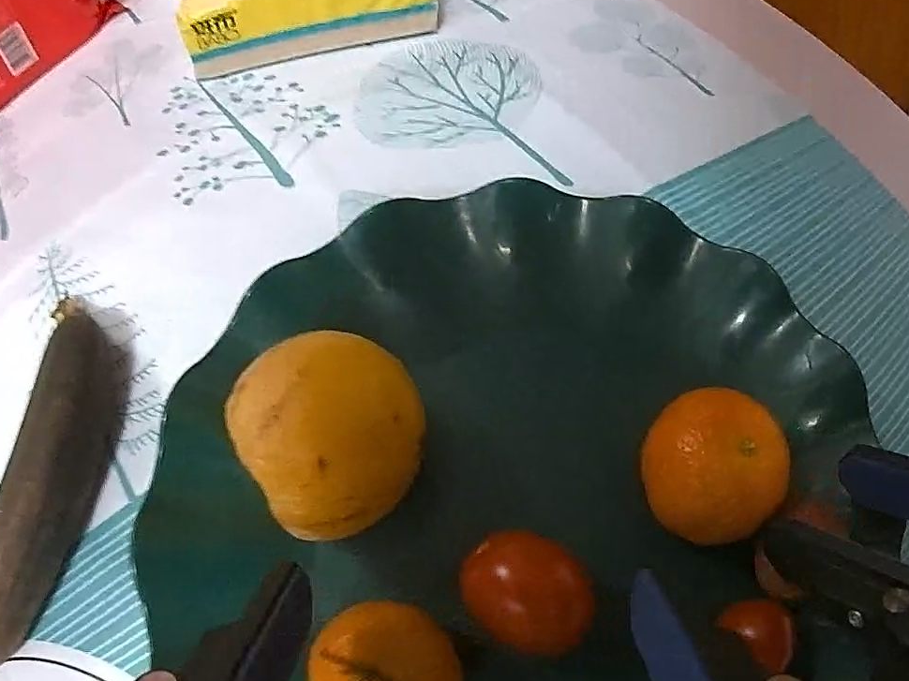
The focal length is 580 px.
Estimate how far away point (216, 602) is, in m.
0.15
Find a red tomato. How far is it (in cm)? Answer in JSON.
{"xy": [522, 584], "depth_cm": 13.5}
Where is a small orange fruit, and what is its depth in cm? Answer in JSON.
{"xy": [381, 664], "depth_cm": 12.5}
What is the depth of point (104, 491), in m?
0.18
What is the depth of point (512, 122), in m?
0.23
